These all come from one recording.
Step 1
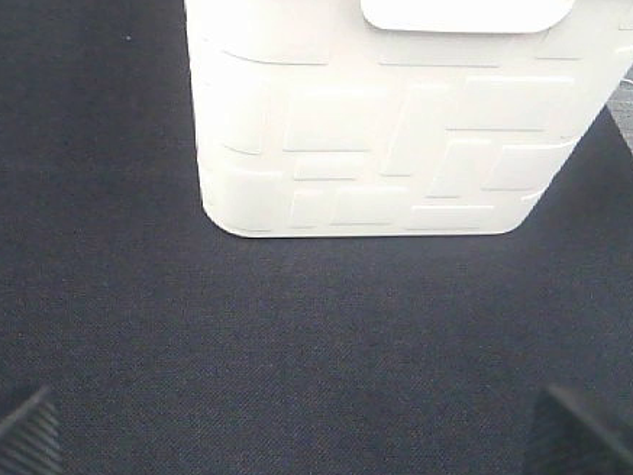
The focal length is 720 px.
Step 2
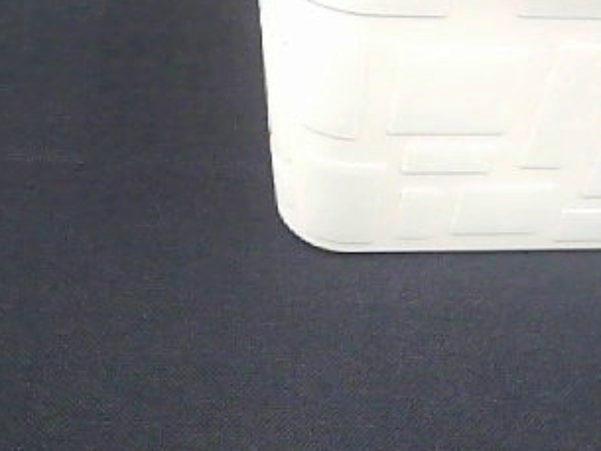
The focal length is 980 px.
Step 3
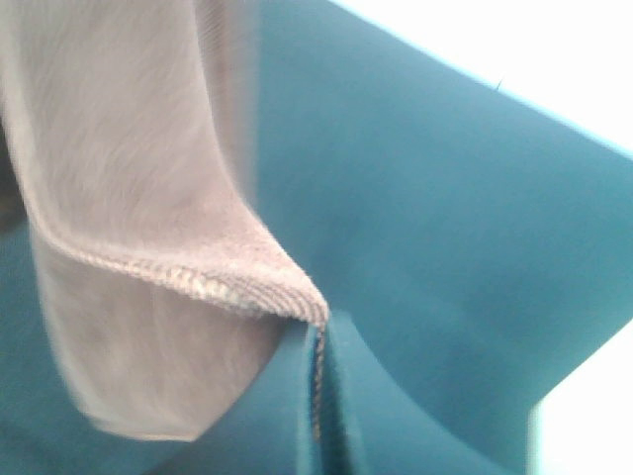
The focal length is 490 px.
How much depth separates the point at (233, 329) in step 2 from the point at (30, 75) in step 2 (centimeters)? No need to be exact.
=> 9 cm
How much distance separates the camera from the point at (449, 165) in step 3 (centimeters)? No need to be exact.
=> 69 cm
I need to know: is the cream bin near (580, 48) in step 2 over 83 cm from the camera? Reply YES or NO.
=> NO
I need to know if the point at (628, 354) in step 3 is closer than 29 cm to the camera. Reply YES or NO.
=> NO
